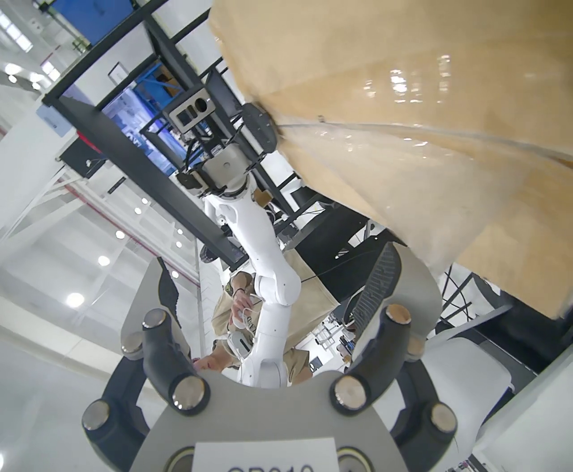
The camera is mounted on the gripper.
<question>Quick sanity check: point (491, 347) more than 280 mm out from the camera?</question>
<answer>Yes</answer>
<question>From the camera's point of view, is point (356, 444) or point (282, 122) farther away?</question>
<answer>From the camera's viewpoint, the farther of point (282, 122) and point (356, 444) is point (282, 122).</answer>
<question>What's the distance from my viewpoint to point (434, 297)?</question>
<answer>The distance from the camera to point (434, 297) is 77 mm.</answer>
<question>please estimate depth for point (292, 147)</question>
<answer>The photo places point (292, 147) at a depth of 250 mm.</answer>
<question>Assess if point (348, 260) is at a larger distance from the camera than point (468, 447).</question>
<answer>Yes</answer>
